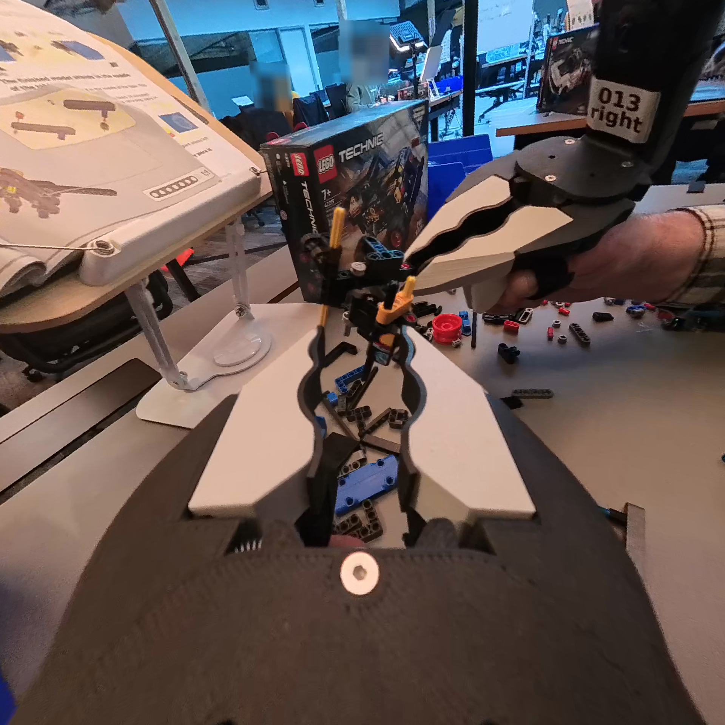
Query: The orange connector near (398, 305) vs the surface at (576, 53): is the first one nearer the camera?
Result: yep
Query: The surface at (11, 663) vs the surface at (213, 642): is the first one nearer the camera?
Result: nope
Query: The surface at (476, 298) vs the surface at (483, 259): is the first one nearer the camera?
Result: nope
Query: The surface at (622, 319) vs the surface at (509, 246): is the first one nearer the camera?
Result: nope
